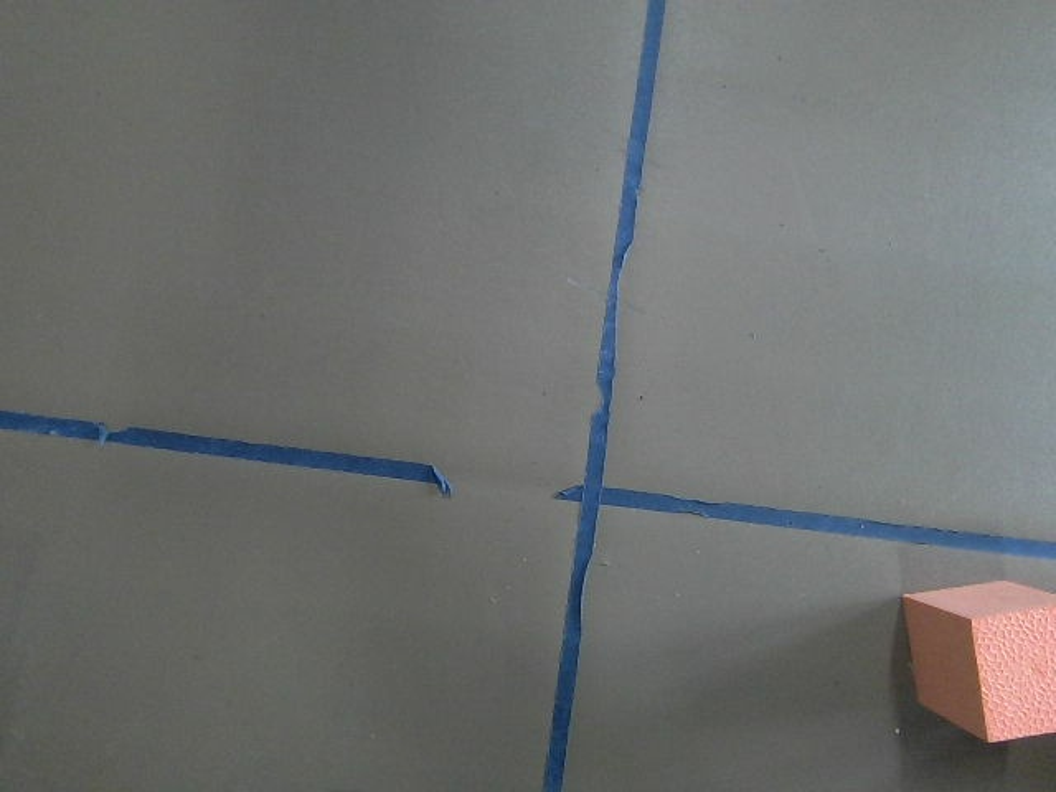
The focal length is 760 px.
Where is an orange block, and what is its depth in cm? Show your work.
Position in the image: (980, 639)
Edges: (977, 584), (999, 739)
Size in pixels = √((999 - 977)² + (739 - 584)²) = 157 px
Actual size ≈ 8.3 cm
Distance from the camera = focal length · actual size / size in pixels = 760 · 8.3 / 157 = 40.2 cm
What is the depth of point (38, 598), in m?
0.406
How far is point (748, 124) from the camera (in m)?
0.440
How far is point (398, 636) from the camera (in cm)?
41.4
